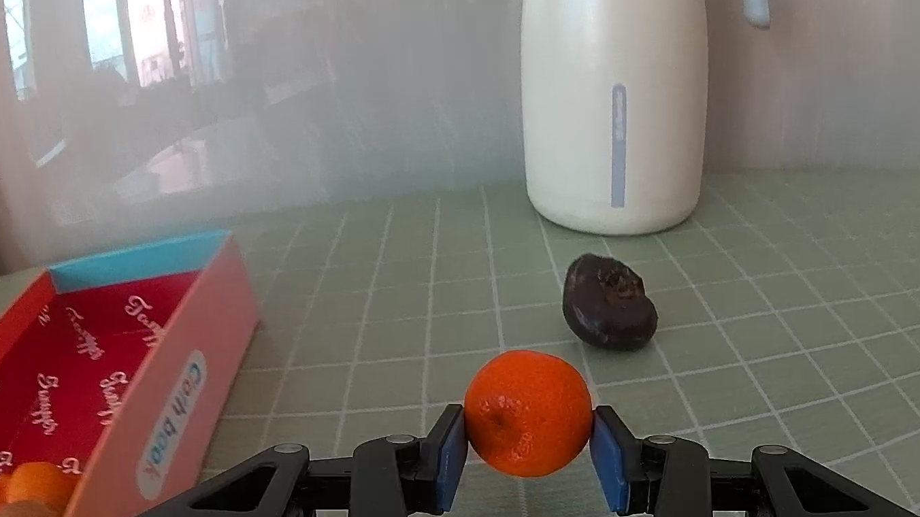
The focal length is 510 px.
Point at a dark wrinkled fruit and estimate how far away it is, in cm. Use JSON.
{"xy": [608, 308], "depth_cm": 23.2}
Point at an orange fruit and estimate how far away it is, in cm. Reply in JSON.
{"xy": [529, 403], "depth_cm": 12.7}
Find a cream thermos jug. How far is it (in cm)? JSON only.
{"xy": [616, 29], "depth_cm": 26.9}
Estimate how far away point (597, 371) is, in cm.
23.1
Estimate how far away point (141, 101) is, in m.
0.356
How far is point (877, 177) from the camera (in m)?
0.433
